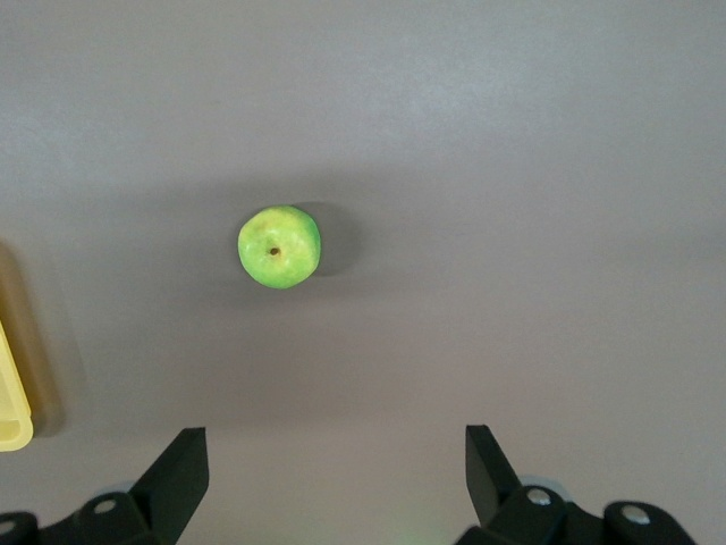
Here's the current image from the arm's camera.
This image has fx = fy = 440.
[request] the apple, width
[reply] About 7.9 cm
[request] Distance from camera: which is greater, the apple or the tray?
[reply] The tray
